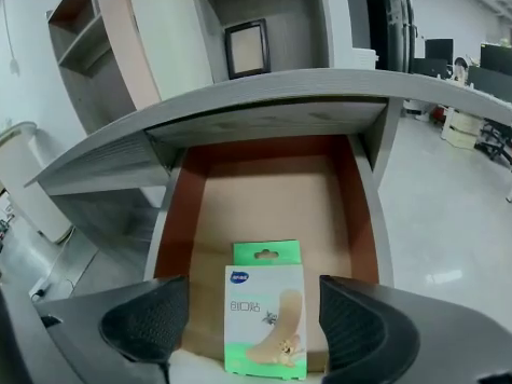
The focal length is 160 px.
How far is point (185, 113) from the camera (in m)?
0.077
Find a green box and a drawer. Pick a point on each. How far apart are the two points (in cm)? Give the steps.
Green box: pixel (246, 254), depth ≈ 16.6 cm
Drawer: pixel (301, 188), depth ≈ 18.8 cm
Offset across the image ≈ 9.5 cm
Depth offset = 18.8 - 16.6 = 2.2 cm
Straight-line distance = √(offset across the image² + depth offset²) = √(9.5² + 2.2²) = 9.8 cm
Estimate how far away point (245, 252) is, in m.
0.167
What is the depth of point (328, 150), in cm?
19.2
